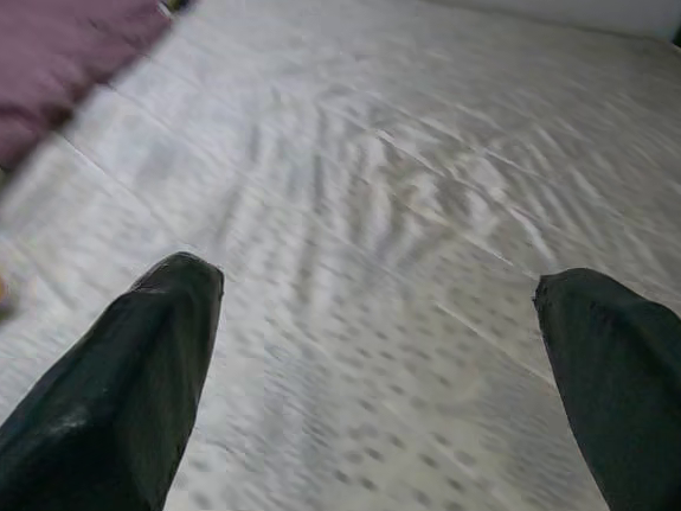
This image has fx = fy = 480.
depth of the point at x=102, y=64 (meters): 0.573
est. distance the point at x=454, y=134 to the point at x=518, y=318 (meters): 0.327
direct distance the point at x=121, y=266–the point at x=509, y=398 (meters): 0.281
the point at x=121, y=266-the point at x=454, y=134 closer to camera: point at x=121, y=266
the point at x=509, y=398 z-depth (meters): 0.313
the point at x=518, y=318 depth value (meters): 0.374
